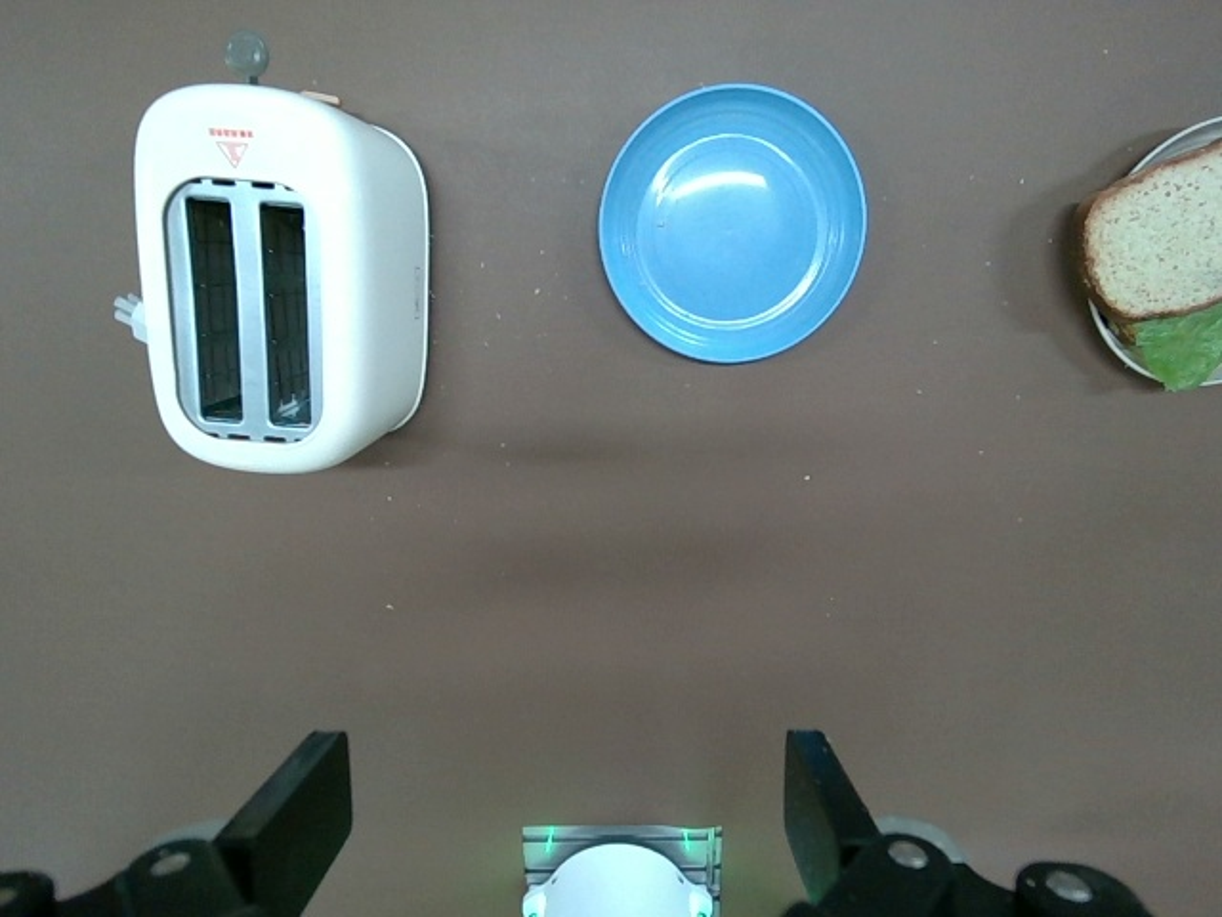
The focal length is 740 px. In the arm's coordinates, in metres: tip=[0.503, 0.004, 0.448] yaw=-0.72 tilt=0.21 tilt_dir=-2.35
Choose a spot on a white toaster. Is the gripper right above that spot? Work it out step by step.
White toaster: at (281, 209)
Going straight down, the gripper lands at: (610, 379)
Gap right in the picture ~ -0.190 m
Gap up in the picture ~ 0.130 m
Picture right, in the arm's axes = (cos(yaw), sin(yaw)) = (cos(-0.72), sin(-0.72)) = (0.752, -0.659)
Picture up, in the arm's axes = (-sin(yaw), cos(yaw)) = (0.659, 0.752)
Move = gap right * picture right + gap up * picture up = -0.190 * (0.752, -0.659) + 0.130 * (0.659, 0.752) = (-0.057, 0.223) m
New position = tip + move = (0.503, 0.004) + (-0.057, 0.223) = (0.446, 0.227) m
Distance to move = sqrt((-0.057)**2 + 0.223**2) = 0.230 m
Lined up (within 0.02 m)? 0.230 >= 0.02, so no
